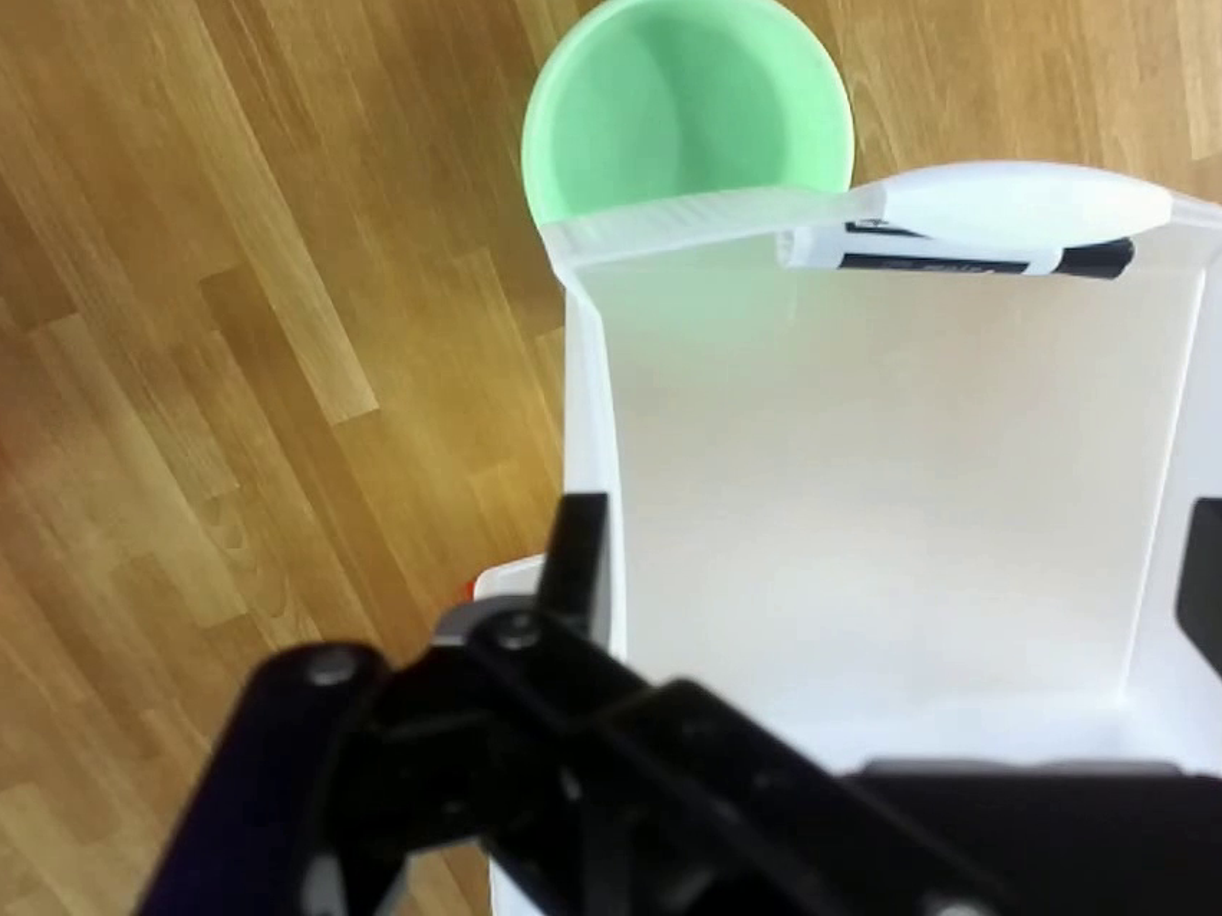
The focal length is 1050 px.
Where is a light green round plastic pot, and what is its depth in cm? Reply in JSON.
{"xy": [688, 102], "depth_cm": 52.6}
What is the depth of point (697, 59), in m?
0.52
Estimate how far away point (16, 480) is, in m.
0.52
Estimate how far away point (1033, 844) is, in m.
0.09
